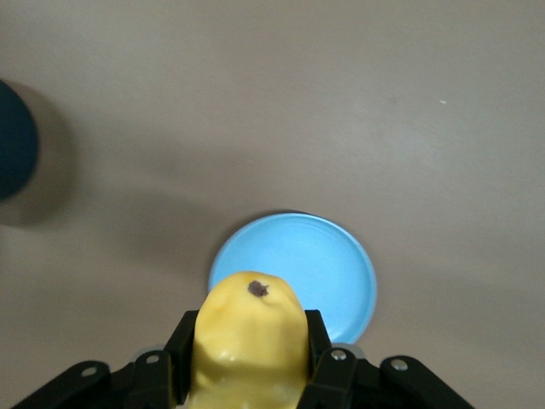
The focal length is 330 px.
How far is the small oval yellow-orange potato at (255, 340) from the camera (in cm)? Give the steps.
True size ≈ 4.5 cm
Edge pixels: (193, 340), (307, 340)
Size in pixels = 307 - 193 = 114 px
Depth = focal length · true size / size in pixels = 330 · 4.5 / 114 = 13.0 cm
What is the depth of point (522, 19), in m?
0.35
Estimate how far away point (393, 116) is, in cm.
37.4
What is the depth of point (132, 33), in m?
0.36
